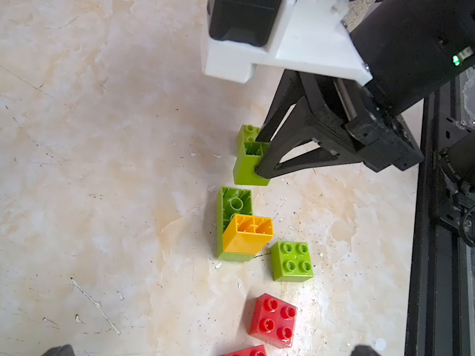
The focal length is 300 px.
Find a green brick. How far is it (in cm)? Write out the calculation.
Location: (289, 254)
Edge pixels: (271, 261), (310, 261)
Span in the image = 310 − 271 = 39 px
Real span ≈ 3.5 cm
Depth = focal length × real span ÷ span in the image = 300 × 3.5 ÷ 39 = 26.9 cm
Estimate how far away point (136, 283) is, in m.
0.25
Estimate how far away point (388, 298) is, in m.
0.30
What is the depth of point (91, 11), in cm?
39.6
